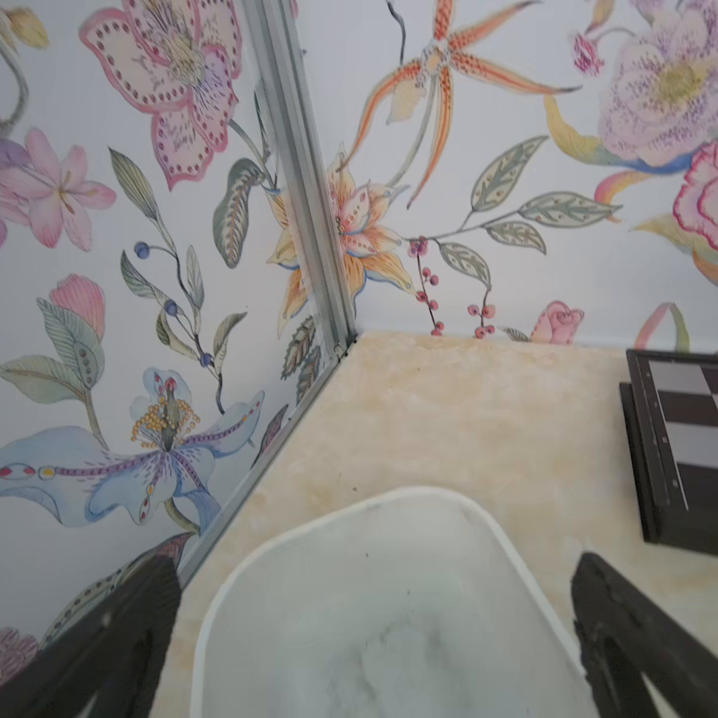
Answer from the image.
Compute the displacement from the fingertips to the white plastic tub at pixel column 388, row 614 in the end-effector frame. A rough figure will do.

right by 6 mm, down by 163 mm and forward by 93 mm

